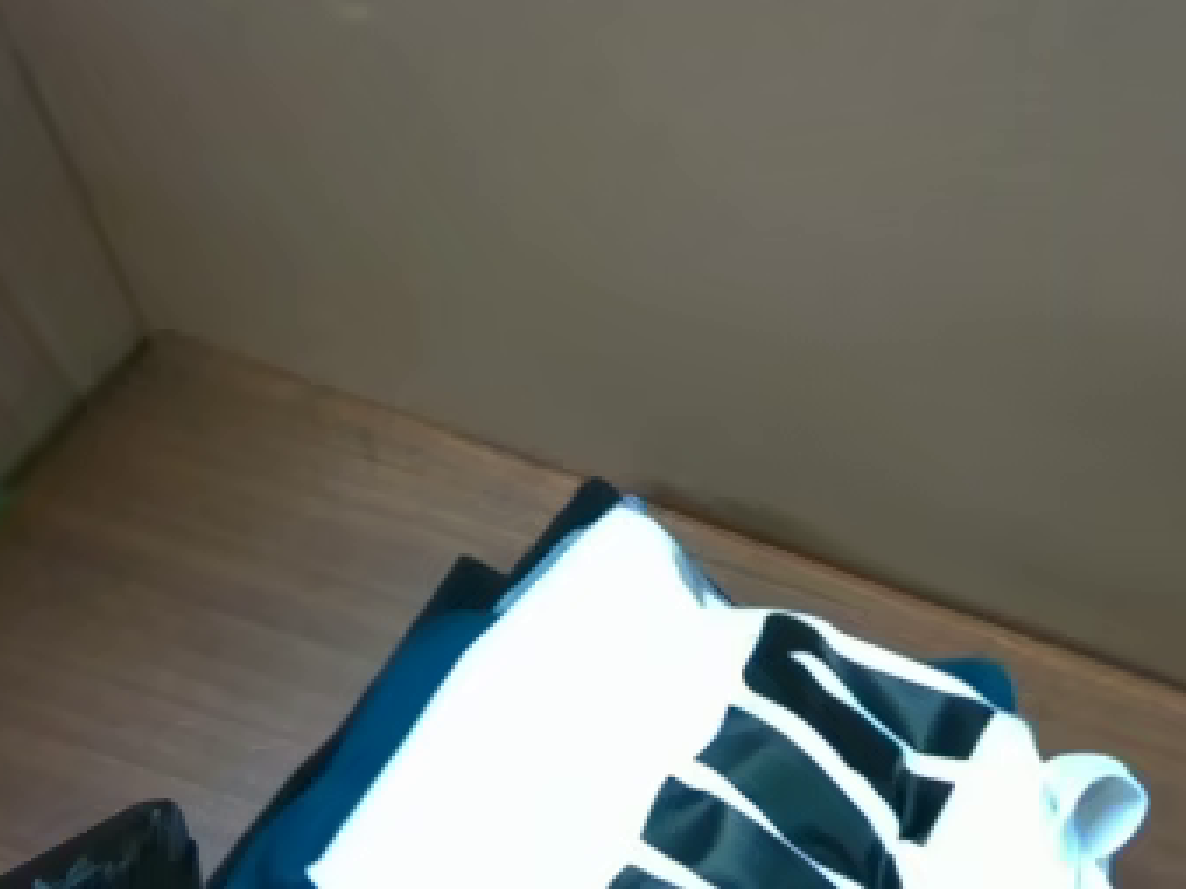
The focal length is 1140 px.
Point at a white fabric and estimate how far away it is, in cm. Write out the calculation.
Pixel: (484, 845)
Edge pixels: (369, 794), (1142, 794)
Span in the image = 1142 − 369 = 773 px
Physical span ≈ 23.6 cm
Distance from the camera = focal length × physical span / span in the image = 1140 × 23.6 / 773 = 34.8 cm
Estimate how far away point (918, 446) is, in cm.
45.9
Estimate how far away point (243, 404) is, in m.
0.586
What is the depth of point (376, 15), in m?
0.386
